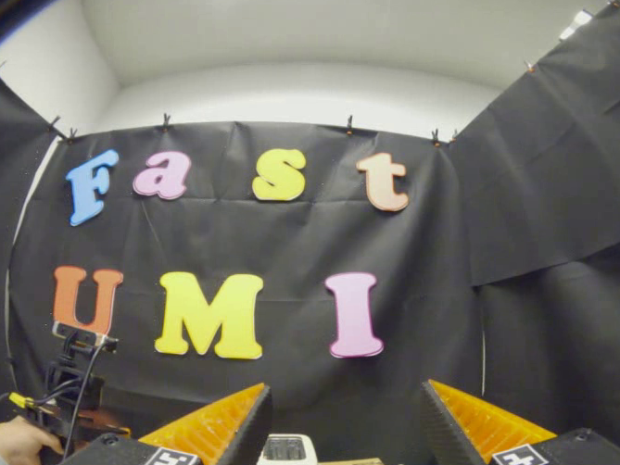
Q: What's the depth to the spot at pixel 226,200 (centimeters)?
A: Roughly 106.4 centimeters from the viewpoint.
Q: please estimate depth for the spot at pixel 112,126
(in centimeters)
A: About 111.1 centimeters.
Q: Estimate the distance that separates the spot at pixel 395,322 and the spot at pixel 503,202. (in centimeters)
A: roughly 57.9 centimeters
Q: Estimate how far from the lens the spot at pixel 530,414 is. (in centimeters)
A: I'd say 49.6 centimeters.
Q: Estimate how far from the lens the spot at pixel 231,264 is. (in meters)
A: The depth is 0.969 meters.
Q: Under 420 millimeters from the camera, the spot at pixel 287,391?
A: no
